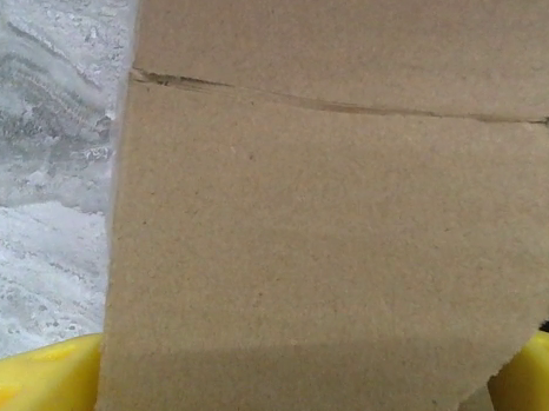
Question: What translation, sideways and vertical only, points the jaws at the box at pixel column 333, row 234?
Answer: Go 0.4 centimeters to the right and 3.5 centimeters up.

Question: Depth of the box from the viewer?
Answer: About 6.8 centimeters.

